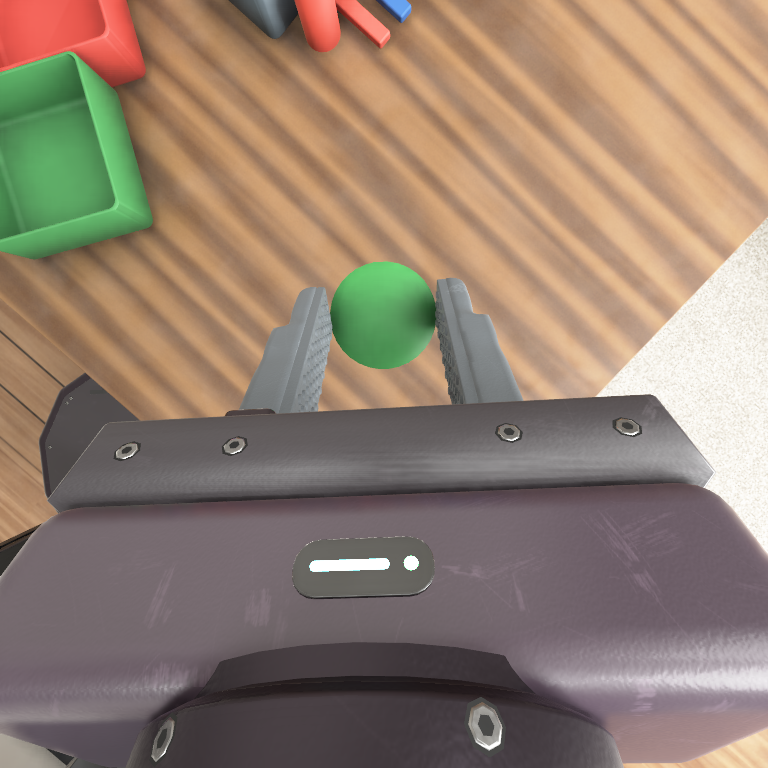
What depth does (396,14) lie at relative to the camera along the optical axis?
35.0cm

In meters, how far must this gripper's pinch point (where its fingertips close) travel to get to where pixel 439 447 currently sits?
0.10

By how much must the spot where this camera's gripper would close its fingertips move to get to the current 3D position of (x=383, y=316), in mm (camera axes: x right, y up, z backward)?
(0, -4, -1)

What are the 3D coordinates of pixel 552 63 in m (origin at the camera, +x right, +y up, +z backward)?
(0.150, 0.285, -0.354)

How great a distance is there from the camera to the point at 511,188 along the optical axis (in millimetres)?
364

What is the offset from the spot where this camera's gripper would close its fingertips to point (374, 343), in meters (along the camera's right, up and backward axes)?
(-0.003, -0.015, -0.002)

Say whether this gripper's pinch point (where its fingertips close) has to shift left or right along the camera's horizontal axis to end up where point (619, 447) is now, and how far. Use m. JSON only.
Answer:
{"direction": "right", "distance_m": 0.040}

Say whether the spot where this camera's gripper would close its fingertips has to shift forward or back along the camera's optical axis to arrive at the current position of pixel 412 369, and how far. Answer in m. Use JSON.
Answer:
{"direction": "forward", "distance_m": 0.219}

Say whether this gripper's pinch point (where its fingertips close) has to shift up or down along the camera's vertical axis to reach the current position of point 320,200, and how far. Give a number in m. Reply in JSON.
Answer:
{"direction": "up", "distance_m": 0.139}

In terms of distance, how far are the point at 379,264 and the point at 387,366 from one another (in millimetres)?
42

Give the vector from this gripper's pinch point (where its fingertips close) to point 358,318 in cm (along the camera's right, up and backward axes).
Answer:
(-1.0, -0.5, -0.2)

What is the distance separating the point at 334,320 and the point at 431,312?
4.0 centimetres

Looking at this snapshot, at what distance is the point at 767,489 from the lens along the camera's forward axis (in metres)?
1.12

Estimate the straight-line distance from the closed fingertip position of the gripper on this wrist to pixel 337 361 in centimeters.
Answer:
22.6

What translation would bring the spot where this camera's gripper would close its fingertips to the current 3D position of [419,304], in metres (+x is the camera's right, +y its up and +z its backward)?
(0.015, 0.000, 0.000)

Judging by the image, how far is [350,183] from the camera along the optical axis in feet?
1.21

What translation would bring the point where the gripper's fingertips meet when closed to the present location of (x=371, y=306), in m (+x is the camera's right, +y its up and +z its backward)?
(-0.004, 0.000, -0.001)

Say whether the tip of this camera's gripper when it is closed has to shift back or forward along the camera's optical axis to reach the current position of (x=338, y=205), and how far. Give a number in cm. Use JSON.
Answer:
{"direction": "forward", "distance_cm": 21.0}

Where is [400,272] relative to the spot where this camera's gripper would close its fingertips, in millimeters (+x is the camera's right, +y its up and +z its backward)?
(7, 13, 0)

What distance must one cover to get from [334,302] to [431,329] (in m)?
0.04
